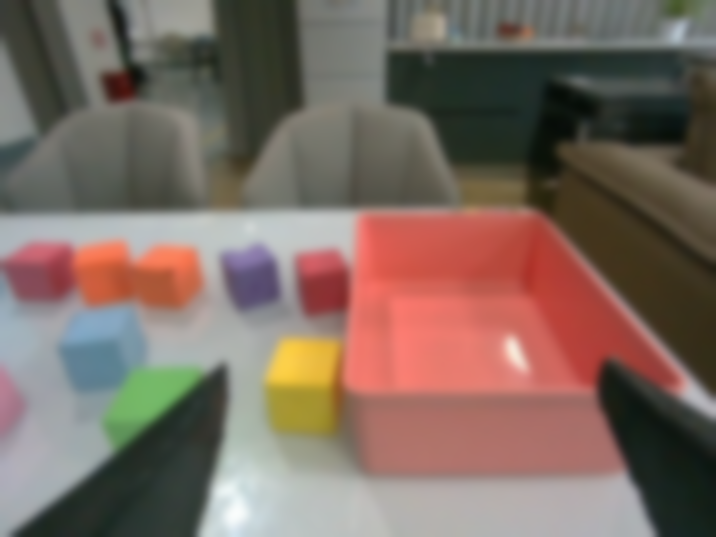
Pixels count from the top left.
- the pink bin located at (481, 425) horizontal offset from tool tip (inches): right 3.2
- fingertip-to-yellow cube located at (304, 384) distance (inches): 11.4
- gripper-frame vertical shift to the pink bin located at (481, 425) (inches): down 7.5
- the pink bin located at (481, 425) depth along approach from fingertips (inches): 6.0
